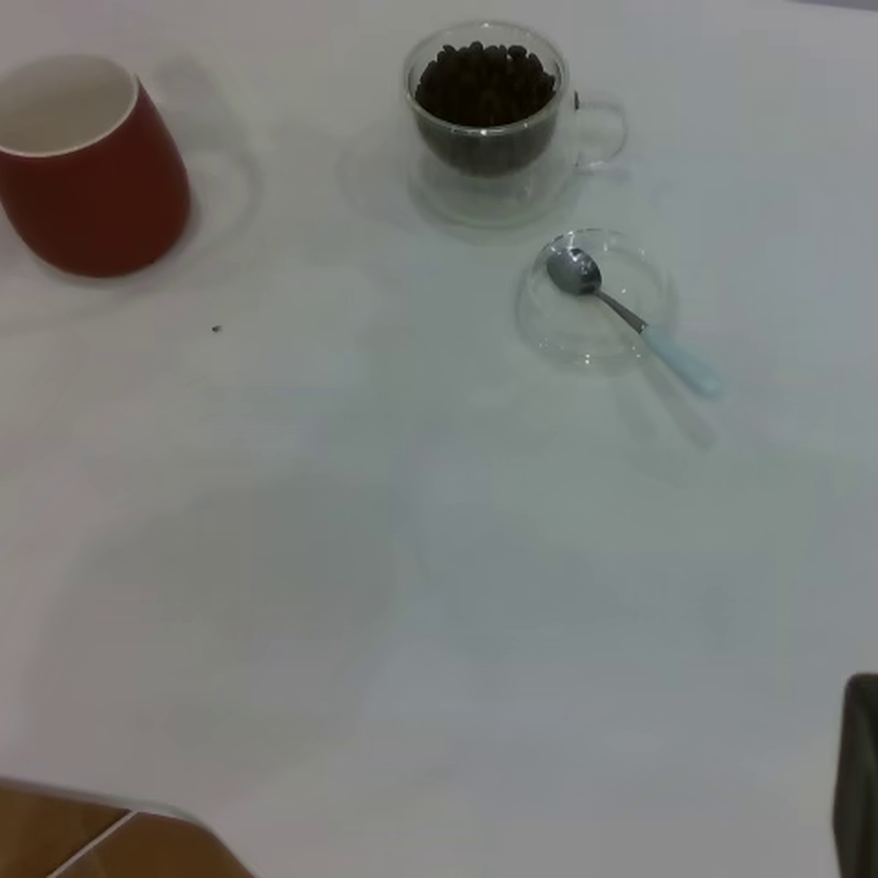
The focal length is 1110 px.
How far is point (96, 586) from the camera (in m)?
0.50
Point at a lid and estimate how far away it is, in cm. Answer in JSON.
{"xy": [577, 330], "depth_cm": 58.1}
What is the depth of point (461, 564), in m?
0.51
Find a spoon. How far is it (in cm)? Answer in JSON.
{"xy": [573, 269], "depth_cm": 59.9}
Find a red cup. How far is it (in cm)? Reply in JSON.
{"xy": [81, 163], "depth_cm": 53.8}
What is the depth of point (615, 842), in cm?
44.8
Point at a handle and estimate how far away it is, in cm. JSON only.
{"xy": [686, 366], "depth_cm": 57.0}
